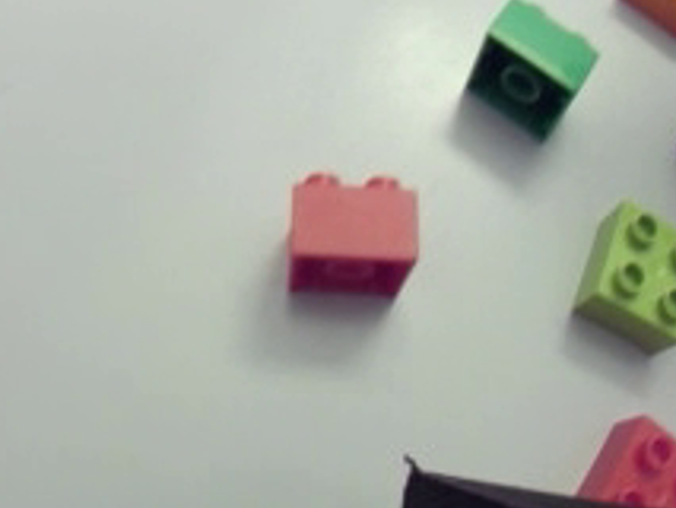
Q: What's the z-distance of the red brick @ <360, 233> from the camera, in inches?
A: 6.9 in
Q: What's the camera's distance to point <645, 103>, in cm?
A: 23.5 cm
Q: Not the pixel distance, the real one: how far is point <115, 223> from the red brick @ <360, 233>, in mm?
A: 76 mm
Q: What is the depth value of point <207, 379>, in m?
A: 0.192 m
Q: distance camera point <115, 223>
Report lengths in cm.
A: 20.4 cm
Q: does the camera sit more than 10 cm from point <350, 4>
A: Yes
